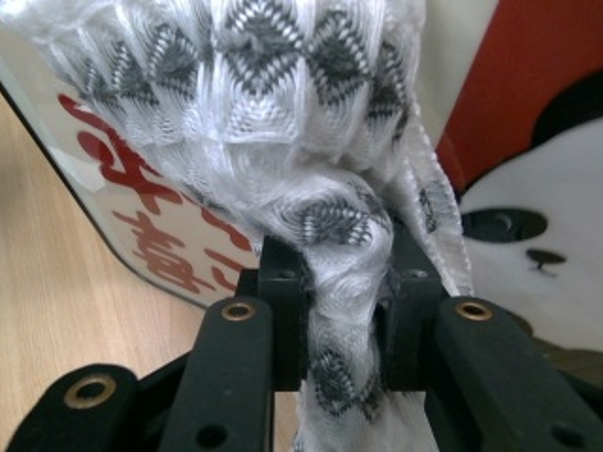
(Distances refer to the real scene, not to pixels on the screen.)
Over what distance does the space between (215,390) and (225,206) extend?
3.7cm

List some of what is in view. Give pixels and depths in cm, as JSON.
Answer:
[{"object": "cloth", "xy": [277, 113], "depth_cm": 6.6}]

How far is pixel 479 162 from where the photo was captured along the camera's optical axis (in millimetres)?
77

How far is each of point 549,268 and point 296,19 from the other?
0.072 metres

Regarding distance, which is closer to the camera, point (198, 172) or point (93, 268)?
point (198, 172)

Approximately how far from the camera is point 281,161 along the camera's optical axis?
7.1cm

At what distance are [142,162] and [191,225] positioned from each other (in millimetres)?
31

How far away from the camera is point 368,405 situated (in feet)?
0.263

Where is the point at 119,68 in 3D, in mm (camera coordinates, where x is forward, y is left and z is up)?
(69, 31, 27)

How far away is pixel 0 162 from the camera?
31.3 cm

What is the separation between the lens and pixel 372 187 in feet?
0.271

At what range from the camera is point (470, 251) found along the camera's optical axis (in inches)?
3.72

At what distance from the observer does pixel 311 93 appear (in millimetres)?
65

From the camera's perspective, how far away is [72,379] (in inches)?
2.28

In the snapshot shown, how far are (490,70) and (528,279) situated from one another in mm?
52

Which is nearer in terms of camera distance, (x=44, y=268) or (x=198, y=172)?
(x=198, y=172)

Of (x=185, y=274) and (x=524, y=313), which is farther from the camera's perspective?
(x=185, y=274)

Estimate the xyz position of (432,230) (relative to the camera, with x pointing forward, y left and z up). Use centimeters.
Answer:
(9.1, -2.9, -0.1)
